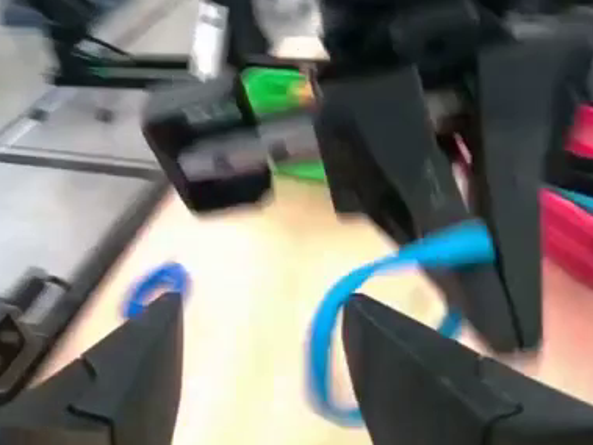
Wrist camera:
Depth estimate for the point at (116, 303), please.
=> Estimated at 36.6 cm.
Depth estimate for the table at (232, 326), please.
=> Estimated at 34.7 cm.
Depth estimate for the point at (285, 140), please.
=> Estimated at 17.3 cm.
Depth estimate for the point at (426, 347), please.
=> Estimated at 8.2 cm.
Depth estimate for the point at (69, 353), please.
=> Estimated at 33.1 cm.
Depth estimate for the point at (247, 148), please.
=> Estimated at 17.3 cm.
